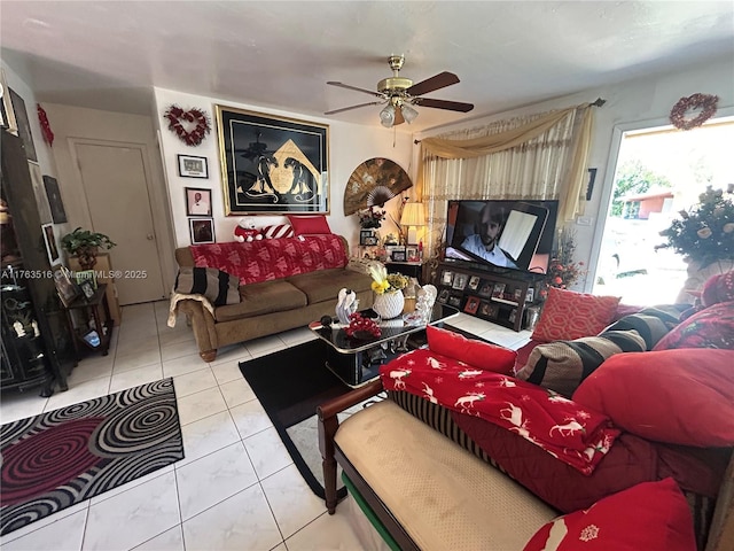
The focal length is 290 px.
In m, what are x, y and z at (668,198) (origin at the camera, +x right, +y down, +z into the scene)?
(2.67, -0.69, 2.61)

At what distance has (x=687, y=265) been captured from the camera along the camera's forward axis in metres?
2.11

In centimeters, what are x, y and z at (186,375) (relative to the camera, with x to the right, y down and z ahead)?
(-145, 80, 236)

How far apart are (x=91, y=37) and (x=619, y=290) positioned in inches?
189

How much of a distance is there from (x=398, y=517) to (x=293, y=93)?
3.35m

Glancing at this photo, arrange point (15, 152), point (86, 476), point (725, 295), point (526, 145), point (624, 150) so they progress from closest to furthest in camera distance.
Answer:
1. point (725, 295)
2. point (86, 476)
3. point (15, 152)
4. point (624, 150)
5. point (526, 145)

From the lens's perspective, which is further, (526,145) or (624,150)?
(526,145)

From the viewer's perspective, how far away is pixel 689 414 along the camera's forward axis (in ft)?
2.16

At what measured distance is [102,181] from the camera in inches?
139

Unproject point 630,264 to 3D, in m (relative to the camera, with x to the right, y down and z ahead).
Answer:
(2.61, -0.11, 2.92)

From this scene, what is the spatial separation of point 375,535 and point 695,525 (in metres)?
0.96

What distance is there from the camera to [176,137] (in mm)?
2969

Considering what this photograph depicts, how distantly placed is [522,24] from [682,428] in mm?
2178

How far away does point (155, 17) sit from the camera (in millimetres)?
1715

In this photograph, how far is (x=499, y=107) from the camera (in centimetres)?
335

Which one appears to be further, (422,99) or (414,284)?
(414,284)

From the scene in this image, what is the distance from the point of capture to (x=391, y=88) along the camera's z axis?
214 centimetres

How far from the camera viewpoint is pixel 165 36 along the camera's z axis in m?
1.91

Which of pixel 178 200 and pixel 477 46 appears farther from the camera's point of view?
pixel 178 200

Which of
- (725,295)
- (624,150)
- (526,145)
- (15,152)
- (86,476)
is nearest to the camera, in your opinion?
(725,295)

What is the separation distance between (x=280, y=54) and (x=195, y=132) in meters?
1.46

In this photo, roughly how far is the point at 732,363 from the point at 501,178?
3.28 metres

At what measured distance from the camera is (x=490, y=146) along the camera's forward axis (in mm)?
3564
